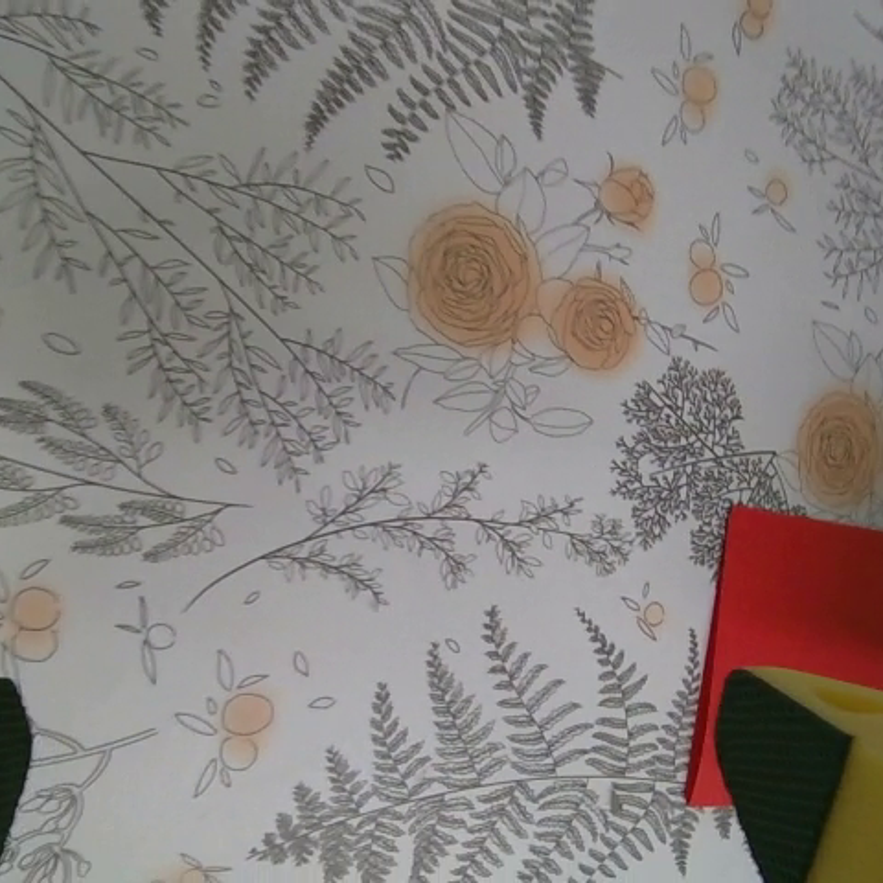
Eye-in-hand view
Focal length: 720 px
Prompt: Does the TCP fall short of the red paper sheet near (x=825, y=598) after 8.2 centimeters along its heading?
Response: Yes

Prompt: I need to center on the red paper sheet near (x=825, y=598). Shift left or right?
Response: right

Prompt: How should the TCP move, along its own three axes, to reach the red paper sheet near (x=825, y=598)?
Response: 15.6 centimeters to the right, 8.0 centimeters down, 12.4 centimeters forward

